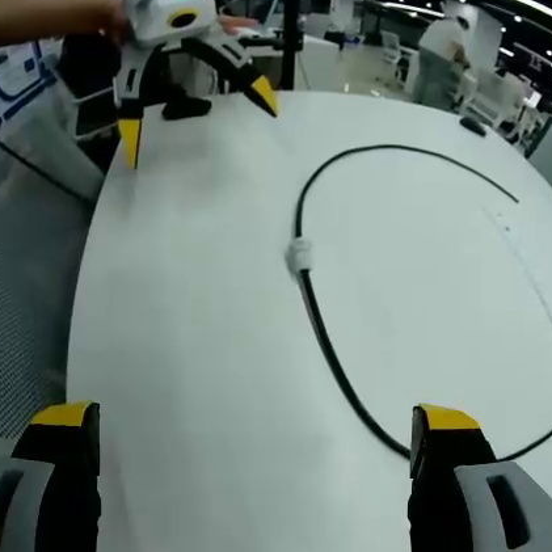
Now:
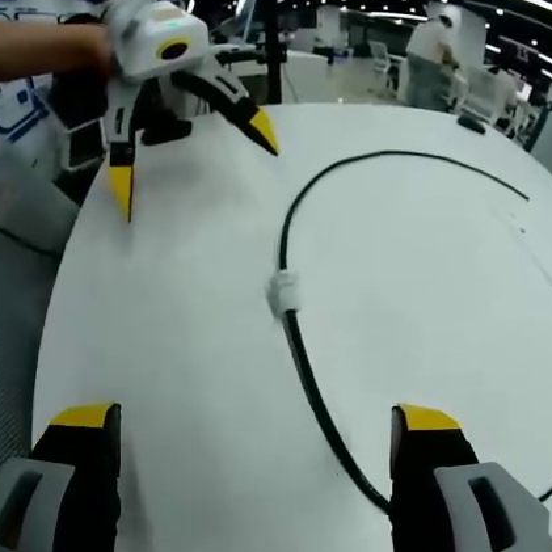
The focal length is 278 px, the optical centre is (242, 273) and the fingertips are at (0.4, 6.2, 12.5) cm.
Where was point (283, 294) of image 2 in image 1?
[299, 256]
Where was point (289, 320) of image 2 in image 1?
[303, 278]
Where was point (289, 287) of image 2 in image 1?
[304, 252]
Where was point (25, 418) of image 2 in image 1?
[54, 377]
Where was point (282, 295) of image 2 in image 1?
[298, 257]
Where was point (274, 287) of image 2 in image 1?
[291, 251]
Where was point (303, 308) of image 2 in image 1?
[314, 268]
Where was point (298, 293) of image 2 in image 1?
[311, 256]
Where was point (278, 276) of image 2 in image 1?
[295, 242]
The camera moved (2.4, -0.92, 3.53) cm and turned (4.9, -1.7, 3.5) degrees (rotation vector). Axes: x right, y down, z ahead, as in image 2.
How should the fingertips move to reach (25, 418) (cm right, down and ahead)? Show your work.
Match in image 1: (54, 377)
Lens distortion: too large to triangulate
Depth ≈ 16.8 cm
Right of the camera ≈ -19.7 cm
Down from the camera ≈ 13.2 cm
From the fingertips = (right, down, depth) - fingertips = (-19.7, 13.2, 16.8) - (0.4, 6.2, 12.5) = (-20.1, 7.0, 4.3) cm
Is that point where the fingertips would close? no
